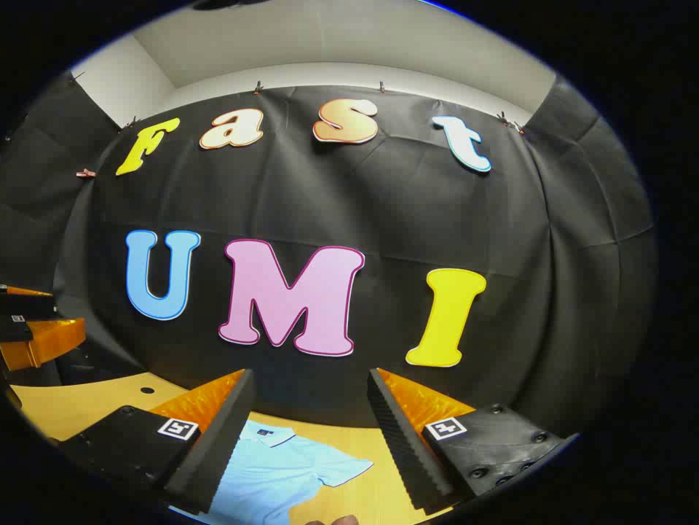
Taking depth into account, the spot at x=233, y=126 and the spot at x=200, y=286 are 61.3 cm apart.
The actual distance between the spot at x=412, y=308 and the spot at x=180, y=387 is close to 85.5 cm.
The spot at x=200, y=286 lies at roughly 53.4 cm from the camera.
